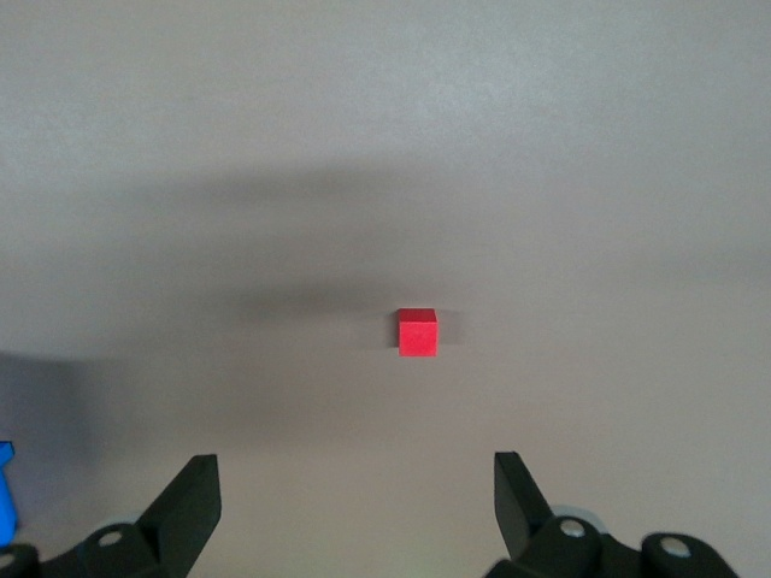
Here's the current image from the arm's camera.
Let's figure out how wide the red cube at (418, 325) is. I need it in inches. Somewhere near 1.4 in.
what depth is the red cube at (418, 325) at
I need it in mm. Maybe 429 mm.
